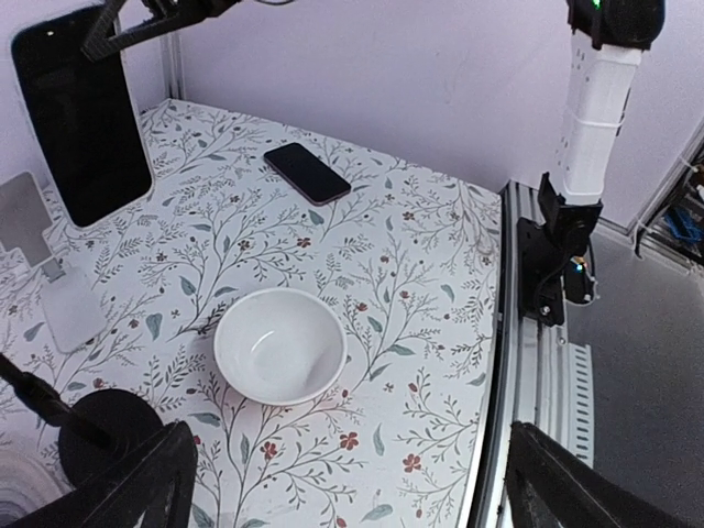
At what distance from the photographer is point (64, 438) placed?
9.80 inches

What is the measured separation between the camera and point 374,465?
306mm

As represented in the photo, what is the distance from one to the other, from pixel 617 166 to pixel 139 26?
726 mm

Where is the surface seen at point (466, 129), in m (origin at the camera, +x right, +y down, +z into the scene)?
(0.211, -0.231, 0.621)

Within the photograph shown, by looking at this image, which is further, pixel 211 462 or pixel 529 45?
pixel 529 45

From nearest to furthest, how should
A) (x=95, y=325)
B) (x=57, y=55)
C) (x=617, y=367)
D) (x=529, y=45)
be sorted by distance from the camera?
(x=57, y=55), (x=95, y=325), (x=617, y=367), (x=529, y=45)

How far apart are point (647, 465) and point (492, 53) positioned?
2.085ft

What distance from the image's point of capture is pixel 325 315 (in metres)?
0.348

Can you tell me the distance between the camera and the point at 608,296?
19.38 inches

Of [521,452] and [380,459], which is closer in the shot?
[521,452]

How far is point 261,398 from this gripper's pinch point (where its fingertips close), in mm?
212

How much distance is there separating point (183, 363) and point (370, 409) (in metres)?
0.191

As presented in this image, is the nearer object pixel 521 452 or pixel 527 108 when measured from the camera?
pixel 521 452

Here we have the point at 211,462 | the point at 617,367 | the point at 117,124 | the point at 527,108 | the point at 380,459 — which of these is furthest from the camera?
the point at 527,108

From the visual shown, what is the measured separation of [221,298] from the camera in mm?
401

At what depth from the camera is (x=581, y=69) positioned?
0.934ft

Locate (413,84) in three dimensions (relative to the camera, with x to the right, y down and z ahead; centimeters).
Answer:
(11.1, -30.1, 59.3)

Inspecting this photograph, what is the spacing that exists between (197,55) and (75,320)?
589mm

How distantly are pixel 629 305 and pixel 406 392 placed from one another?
0.420 m

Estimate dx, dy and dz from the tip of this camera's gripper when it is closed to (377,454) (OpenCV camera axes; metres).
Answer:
(0.027, 0.128, 0.219)

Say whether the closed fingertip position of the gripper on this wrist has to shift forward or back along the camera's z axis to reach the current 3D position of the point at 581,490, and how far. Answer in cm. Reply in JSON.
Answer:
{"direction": "back", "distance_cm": 3.8}

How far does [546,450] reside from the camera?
7.3cm

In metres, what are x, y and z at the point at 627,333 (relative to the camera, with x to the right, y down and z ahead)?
(0.418, 0.112, 0.448)

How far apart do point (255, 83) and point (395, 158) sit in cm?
32.1

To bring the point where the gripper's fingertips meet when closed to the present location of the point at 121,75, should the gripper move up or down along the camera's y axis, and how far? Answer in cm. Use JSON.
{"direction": "up", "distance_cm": 17.1}

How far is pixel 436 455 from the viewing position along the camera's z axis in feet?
1.043

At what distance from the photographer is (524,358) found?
0.403 m
